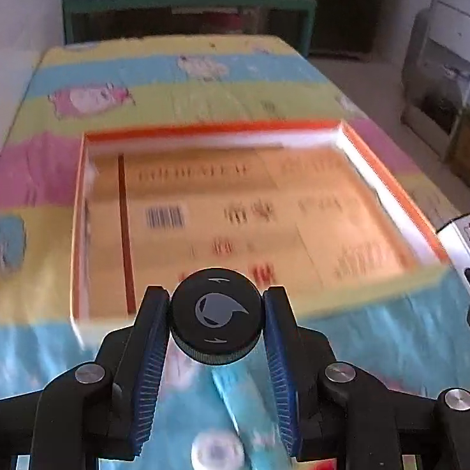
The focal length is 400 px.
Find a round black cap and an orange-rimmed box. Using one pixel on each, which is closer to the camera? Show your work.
Round black cap: pixel (217, 315), depth ≈ 11.5 cm
Orange-rimmed box: pixel (294, 206), depth ≈ 36.8 cm
Compare the depths: 11.5 < 36.8
Answer: round black cap
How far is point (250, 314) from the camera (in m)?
0.116
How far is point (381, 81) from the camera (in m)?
2.105
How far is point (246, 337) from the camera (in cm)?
11.2
